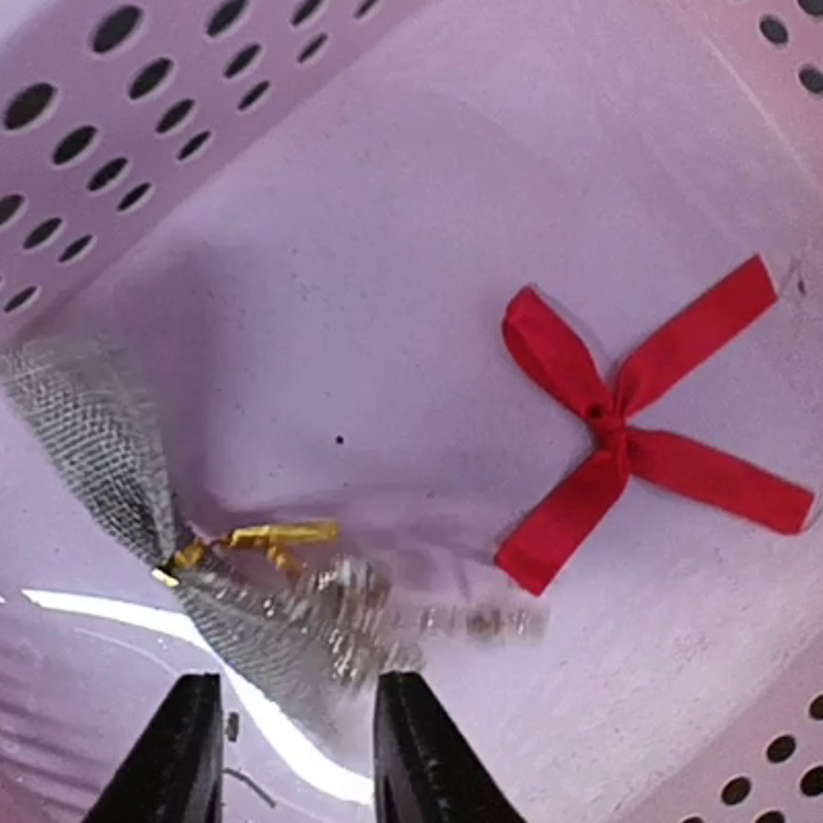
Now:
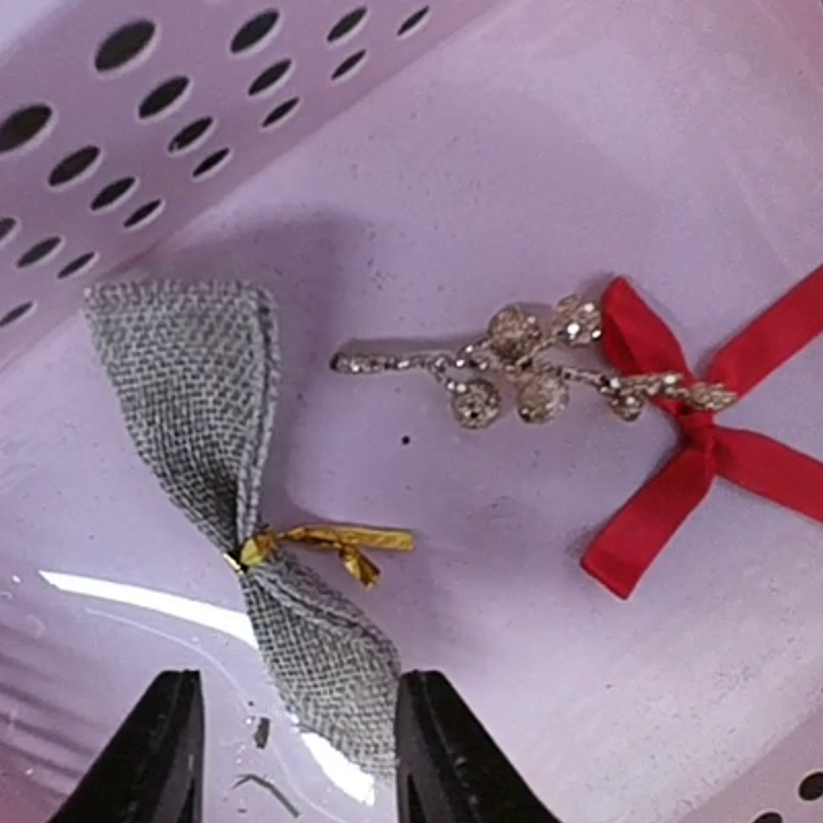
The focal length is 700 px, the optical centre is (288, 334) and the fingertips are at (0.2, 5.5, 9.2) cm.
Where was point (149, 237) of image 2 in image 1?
[86, 268]
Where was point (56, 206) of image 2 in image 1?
out of view
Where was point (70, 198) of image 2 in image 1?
[4, 240]
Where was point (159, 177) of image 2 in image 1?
[85, 215]
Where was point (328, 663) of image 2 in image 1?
[272, 657]
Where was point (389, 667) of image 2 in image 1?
[332, 656]
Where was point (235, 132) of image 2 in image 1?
[152, 167]
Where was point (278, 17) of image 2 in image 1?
[171, 64]
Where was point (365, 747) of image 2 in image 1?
[321, 736]
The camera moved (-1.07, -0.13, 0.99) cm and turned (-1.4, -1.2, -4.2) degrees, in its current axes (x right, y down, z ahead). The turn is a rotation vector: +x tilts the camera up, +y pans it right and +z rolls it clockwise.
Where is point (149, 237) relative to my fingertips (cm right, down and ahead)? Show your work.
Match in image 1: (86, 268)
Lens distortion: small
With the camera's turn undone = (86, 268) rotated by (1.4, 1.2, 4.2) degrees = (107, 237)
Parallax in x = 107 - 149 = -42 px
Pixels from centre = 107 - 288 = -181 px
Depth = (focal length × move right - pixels from centre × move ahead) / parallax = (700 × (-1.07) - (-181) × 0.99) / (-42) = (-749 - (-179.19)) / (-42) = -569.81 / (-42) = 13.6 cm
Right of the camera = (x - centre x) × depth / focal length = (149 - 288) × 13.6 / 700 = -2.7 cm
Down from the camera = (y - centre y) × depth / focal length = (237 - 334) × 13.6 / 700 = -1.9 cm
Offset = (right, down, depth) - fingertips = (-2.7, -1.9, 13.6) - (0.2, 5.5, 9.2) = (-2.9, -7.4, 4.4) cm
Between the fingers? no
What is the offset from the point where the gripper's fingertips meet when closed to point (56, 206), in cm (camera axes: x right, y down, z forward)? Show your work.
Match in image 1: out of view, so can't triangulate
Estimated depth ≈ 9.4 cm
Right of the camera ≈ -3.3 cm
Down from the camera ≈ -1.8 cm
Offset = (right, down, depth) - fingertips = (-3.3, -1.8, 9.4) - (0.2, 5.5, 9.2) = (-3.5, -7.3, 0.2) cm
Between the fingers? no
